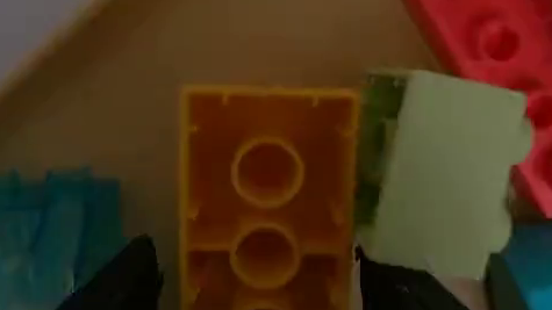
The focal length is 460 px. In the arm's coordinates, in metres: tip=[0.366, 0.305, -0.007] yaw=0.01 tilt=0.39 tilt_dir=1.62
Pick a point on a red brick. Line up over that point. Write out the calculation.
Red brick: at (499, 36)
Spot straight below the gripper: (261, 257)
Gap right in the picture ≈ 0.049 m
Gap up in the picture ≈ 0.047 m
Picture right, in the arm's axes = (cos(yaw), sin(yaw)) = (cos(0.01), sin(0.01)) = (1.000, 0.010)
Picture up, in the arm's axes = (-sin(yaw), cos(yaw)) = (-0.010, 1.000)
Move = gap right * picture right + gap up * picture up = 0.049 * (1.000, 0.010) + 0.047 * (-0.010, 1.000) = (0.049, 0.047) m
New position = tip + move = (0.366, 0.305) + (0.049, 0.047) = (0.415, 0.352) m
Distance to move = sqrt(0.049^2 + 0.047^2) = 0.068 m
Lined up to begin with (within 0.02 m)? 0.068 >= 0.02, so no
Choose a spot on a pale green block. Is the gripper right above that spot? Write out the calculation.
Pale green block: at (446, 171)
Spot straight below the gripper: (261, 257)
Gap right in the picture ≈ 0.031 m
Gap up in the picture ≈ 0.023 m
Picture right, in the arm's axes = (cos(yaw), sin(yaw)) = (cos(0.01), sin(0.01)) = (1.000, 0.010)
Picture up, in the arm's axes = (-sin(yaw), cos(yaw)) = (-0.010, 1.000)
Move = gap right * picture right + gap up * picture up = 0.031 * (1.000, 0.010) + 0.023 * (-0.010, 1.000) = (0.031, 0.023) m
New position = tip + move = (0.366, 0.305) + (0.031, 0.023) = (0.397, 0.328) m
Distance to move = sqrt(0.031^2 + 0.023^2) = 0.039 m
Lined up (within 0.02 m)? 0.039 >= 0.02, so no
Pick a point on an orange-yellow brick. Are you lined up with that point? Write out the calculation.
Orange-yellow brick: at (269, 210)
Spot straight below the gripper: (261, 257)
Gap right in the picture ≈ 0.001 m
Gap up in the picture ≈ 0.015 m
Picture right, in the arm's axes = (cos(yaw), sin(yaw)) = (cos(0.01), sin(0.01)) = (1.000, 0.010)
Picture up, in the arm's axes = (-sin(yaw), cos(yaw)) = (-0.010, 1.000)
Move = gap right * picture right + gap up * picture up = 0.001 * (1.000, 0.010) + 0.015 * (-0.010, 1.000) = (0.001, 0.015) m
New position = tip + move = (0.366, 0.305) + (0.001, 0.015) = (0.367, 0.320) m
Distance to move = sqrt(0.001^2 + 0.015^2) = 0.015 m
Lined up (within 0.02 m)? 0.015 < 0.02, so yes
